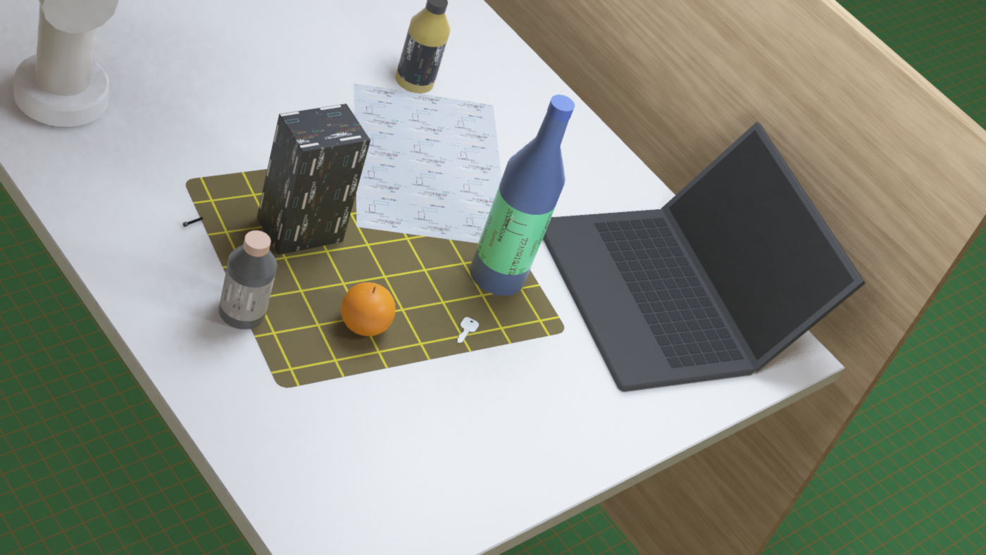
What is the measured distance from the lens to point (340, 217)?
196.0 centimetres

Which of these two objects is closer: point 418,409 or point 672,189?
point 418,409

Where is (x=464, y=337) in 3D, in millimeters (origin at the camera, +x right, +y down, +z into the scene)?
(-36, 75, 1938)

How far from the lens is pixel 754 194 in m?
2.10

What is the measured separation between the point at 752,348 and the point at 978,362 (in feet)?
4.86

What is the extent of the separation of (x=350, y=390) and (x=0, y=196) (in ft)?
4.46

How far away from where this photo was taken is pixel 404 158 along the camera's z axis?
2146 millimetres

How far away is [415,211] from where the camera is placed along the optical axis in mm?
2077

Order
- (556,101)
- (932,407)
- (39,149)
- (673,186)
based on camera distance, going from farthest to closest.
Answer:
1. (932,407)
2. (673,186)
3. (39,149)
4. (556,101)

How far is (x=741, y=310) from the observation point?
206.0 cm

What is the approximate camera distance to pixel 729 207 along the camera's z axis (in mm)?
2119

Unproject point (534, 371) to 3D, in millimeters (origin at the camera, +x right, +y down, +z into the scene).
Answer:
(53, 118, 1933)

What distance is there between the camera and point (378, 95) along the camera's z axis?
2226mm

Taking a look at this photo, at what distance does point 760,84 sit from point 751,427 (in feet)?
1.83

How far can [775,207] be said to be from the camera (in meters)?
2.07

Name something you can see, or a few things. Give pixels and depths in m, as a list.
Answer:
- laptop [705,272]: 2.118 m

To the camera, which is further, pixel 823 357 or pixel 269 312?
pixel 823 357

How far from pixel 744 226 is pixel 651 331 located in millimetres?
207
